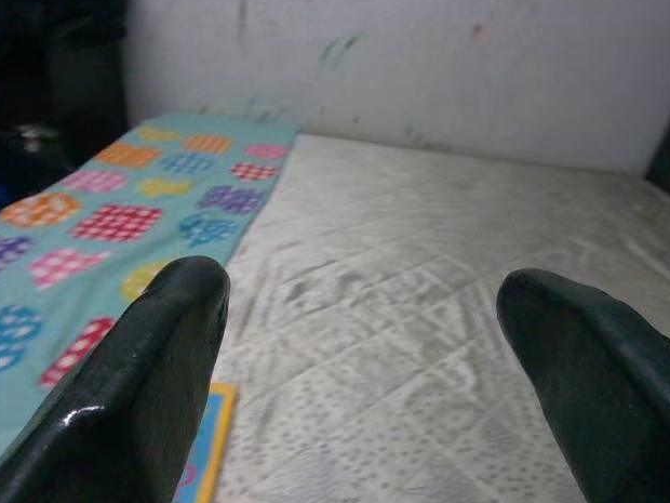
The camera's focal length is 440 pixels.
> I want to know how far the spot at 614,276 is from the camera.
94.5 centimetres
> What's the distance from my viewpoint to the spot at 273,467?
48.6 centimetres
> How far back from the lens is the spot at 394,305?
75.8 centimetres
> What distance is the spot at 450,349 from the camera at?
67.7 centimetres
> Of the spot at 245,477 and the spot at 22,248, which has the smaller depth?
the spot at 245,477
